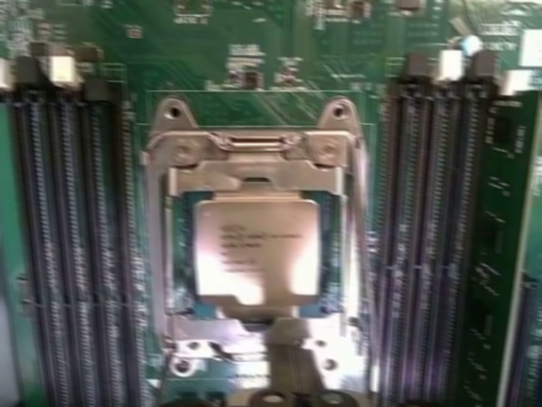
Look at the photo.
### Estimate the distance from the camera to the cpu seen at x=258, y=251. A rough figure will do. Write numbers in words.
sixteen centimetres

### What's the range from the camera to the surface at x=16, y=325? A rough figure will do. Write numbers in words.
seventeen centimetres

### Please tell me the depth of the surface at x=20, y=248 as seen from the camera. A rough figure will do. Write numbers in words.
seventeen centimetres

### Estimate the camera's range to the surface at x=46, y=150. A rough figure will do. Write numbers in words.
sixteen centimetres

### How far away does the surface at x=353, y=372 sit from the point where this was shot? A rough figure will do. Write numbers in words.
eighteen centimetres

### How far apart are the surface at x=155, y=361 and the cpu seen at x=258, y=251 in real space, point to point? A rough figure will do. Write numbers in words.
six centimetres

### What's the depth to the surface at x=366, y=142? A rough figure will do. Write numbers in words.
seventeen centimetres

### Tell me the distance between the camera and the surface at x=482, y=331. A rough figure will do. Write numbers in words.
seventeen centimetres

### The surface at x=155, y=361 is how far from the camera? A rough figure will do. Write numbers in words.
eighteen centimetres

